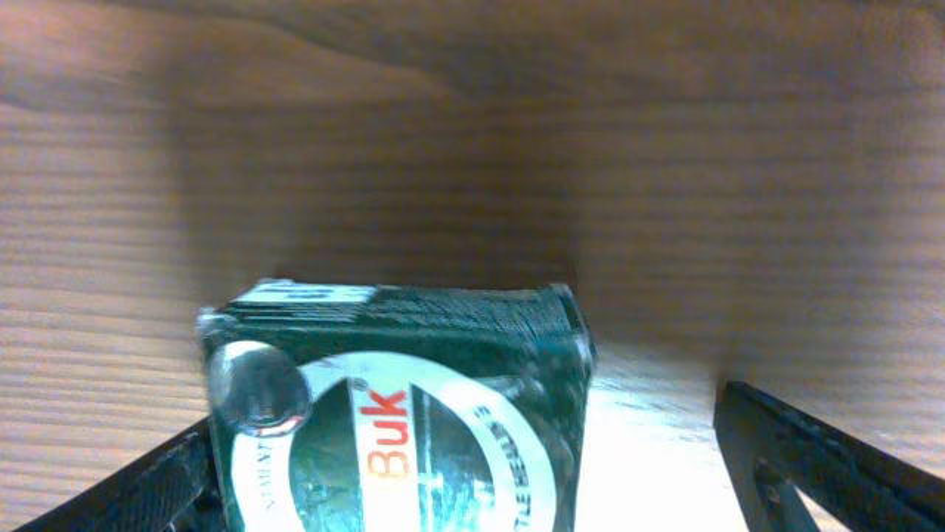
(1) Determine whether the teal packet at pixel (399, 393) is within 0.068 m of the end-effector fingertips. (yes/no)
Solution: Yes
